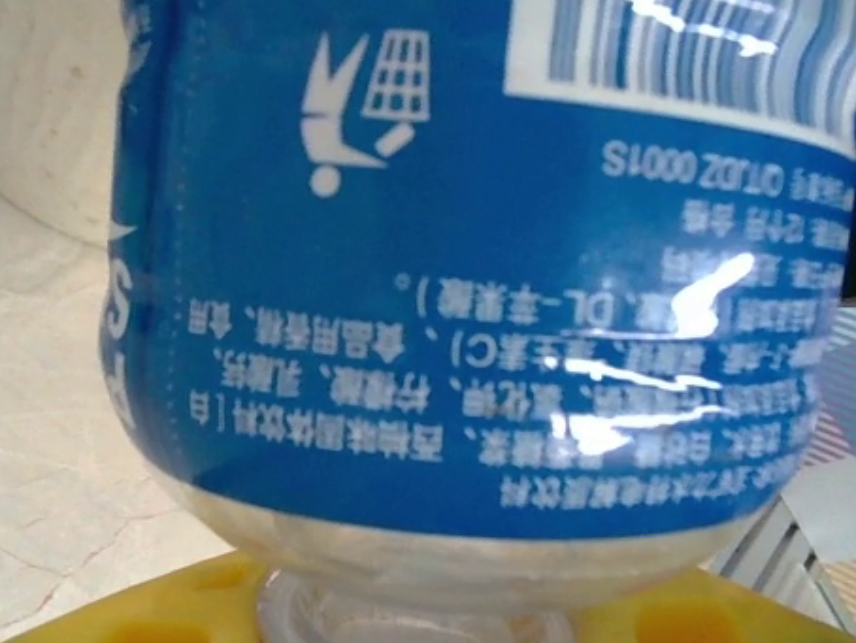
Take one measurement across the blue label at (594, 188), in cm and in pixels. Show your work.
Physical span ≈ 6.9 cm
Edge pixels: (119, 157), (851, 205)
Span in the image = √((851 - 119)² + (205 - 157)²) = 734 px
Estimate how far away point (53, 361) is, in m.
0.342
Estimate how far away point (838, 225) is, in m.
0.067
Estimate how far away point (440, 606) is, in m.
0.061
